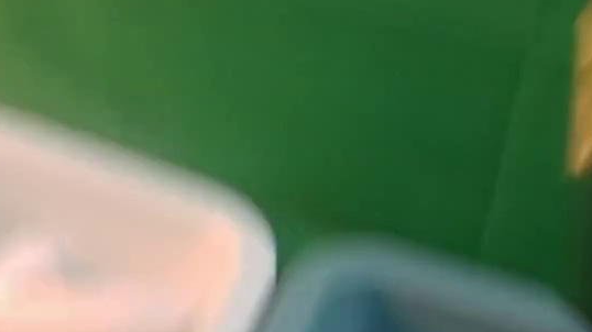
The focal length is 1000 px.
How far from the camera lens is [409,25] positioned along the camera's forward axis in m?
0.31

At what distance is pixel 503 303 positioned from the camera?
313mm

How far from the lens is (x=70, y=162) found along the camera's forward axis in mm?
346

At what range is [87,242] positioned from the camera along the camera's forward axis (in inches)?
13.47

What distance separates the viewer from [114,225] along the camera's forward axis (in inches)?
13.45

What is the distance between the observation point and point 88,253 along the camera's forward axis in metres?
0.34

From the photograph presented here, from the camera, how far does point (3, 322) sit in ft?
1.02

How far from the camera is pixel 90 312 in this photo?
0.31 m

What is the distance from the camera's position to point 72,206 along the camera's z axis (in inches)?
13.57
